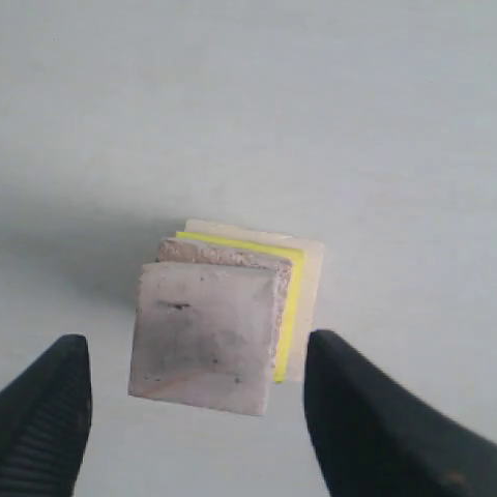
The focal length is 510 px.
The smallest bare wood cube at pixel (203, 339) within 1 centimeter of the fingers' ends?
No.

